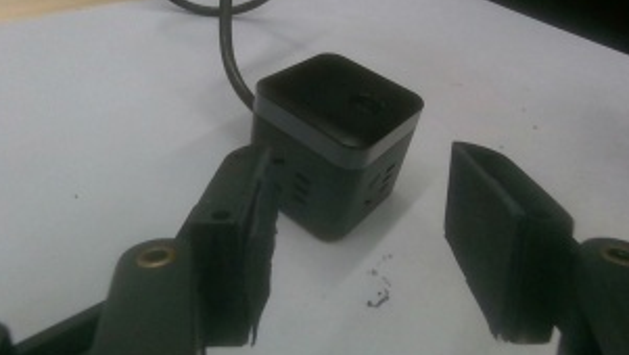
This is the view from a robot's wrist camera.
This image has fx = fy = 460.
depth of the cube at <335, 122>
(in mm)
about 180 millimeters
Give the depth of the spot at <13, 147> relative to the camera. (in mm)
about 219 millimeters
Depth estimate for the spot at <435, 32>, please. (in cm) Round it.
about 42 centimeters
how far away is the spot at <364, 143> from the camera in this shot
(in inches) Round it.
about 7 inches
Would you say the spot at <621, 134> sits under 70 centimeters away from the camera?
yes
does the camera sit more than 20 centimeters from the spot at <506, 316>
no
